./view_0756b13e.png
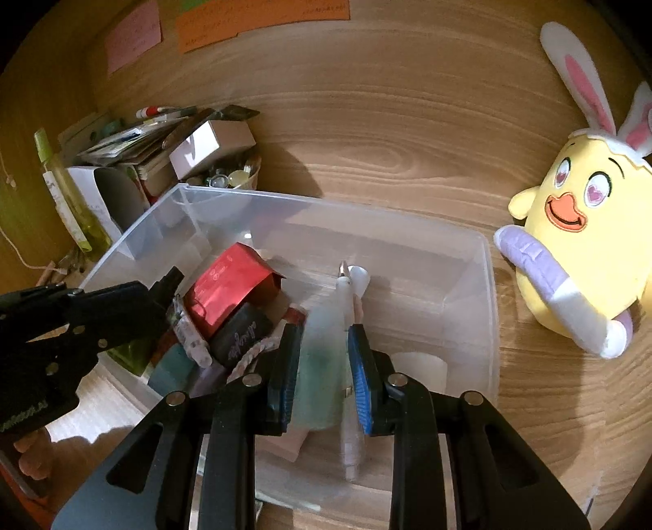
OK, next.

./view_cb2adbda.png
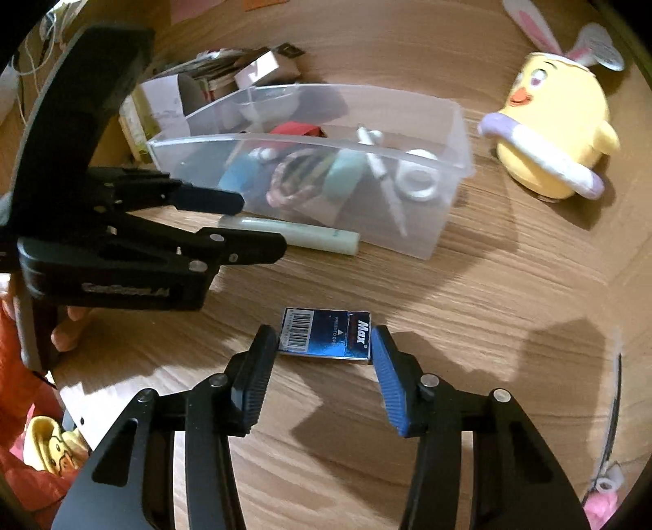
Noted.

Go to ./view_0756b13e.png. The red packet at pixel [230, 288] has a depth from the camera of 17.9 cm.
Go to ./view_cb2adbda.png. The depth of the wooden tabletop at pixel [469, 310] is 13.6 cm.
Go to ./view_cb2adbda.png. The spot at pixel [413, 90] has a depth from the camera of 27.6 cm.
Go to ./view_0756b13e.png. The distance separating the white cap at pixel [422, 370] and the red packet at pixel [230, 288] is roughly 14.1 cm.
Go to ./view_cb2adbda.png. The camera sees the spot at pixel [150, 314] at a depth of 15.3 cm.
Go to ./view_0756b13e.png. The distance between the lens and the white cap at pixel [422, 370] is 12.0 cm.
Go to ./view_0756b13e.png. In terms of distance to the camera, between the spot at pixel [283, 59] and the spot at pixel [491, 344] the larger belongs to the spot at pixel [283, 59].
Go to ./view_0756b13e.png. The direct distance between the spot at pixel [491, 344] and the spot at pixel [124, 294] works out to 18.7 cm.
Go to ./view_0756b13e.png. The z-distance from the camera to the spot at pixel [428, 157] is 22.4 cm.
